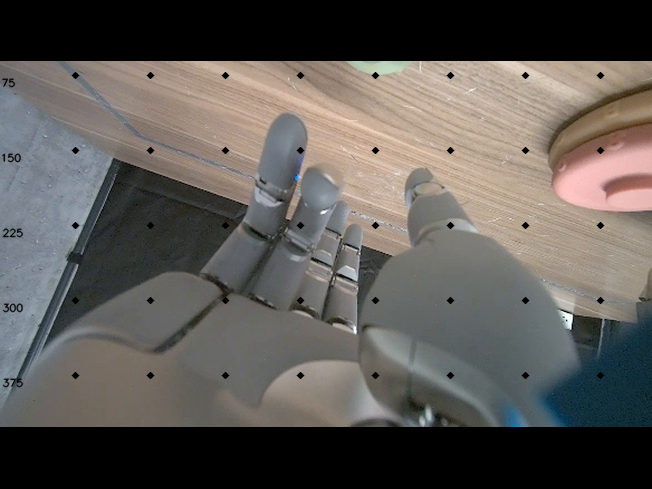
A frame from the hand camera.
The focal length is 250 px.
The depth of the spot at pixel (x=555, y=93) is 164 mm.
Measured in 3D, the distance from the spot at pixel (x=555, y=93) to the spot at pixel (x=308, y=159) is 252 mm.
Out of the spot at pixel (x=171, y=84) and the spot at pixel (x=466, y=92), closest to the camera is the spot at pixel (x=466, y=92).
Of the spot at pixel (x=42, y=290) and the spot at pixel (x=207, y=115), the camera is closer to the spot at pixel (x=207, y=115).
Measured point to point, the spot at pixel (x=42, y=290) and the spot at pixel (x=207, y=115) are 679 mm apart.
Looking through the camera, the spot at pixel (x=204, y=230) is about 694 mm away.
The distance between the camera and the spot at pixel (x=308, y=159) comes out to 348 mm.
